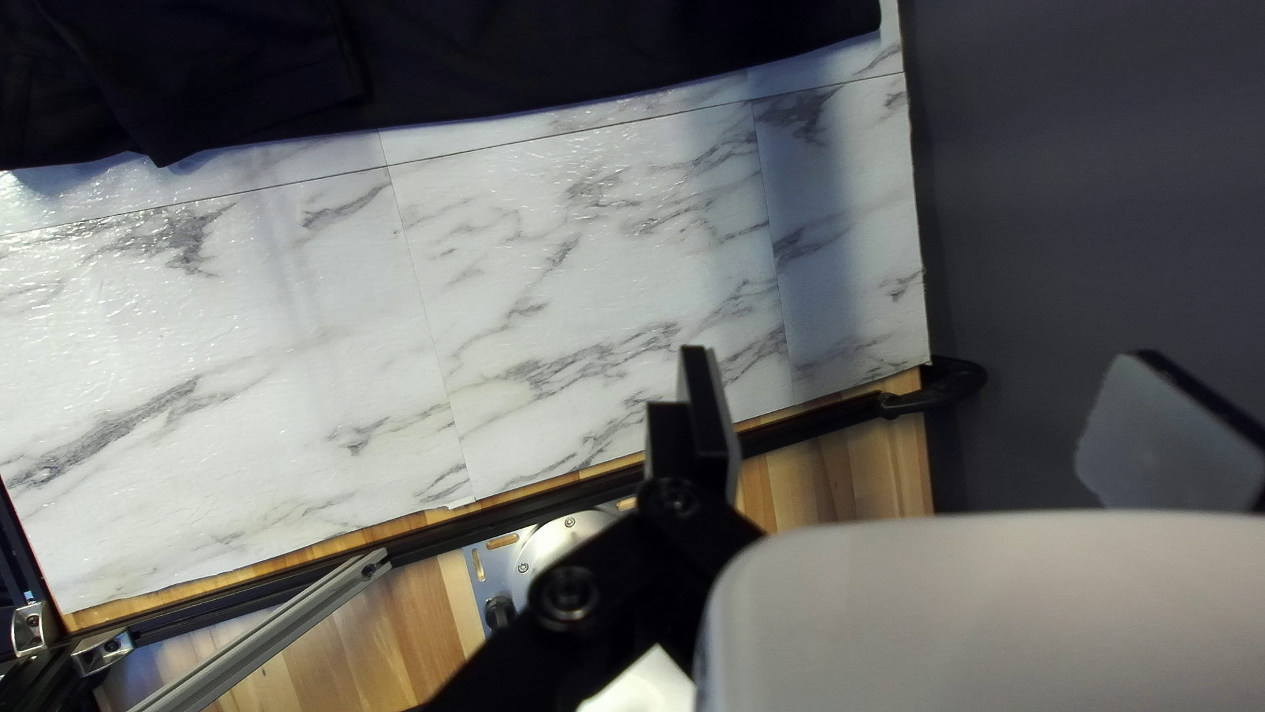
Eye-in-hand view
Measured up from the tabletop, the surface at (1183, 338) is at 0.20 m.
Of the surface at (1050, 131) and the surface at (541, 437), the surface at (1050, 131) is higher.
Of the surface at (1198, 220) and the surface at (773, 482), the surface at (773, 482) is lower.
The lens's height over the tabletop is 0.56 m.
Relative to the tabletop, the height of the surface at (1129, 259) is 0.16 m.
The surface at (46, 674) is 0.05 m above the tabletop.
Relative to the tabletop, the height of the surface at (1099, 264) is 0.14 m.
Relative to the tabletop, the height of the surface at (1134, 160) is 0.17 m.
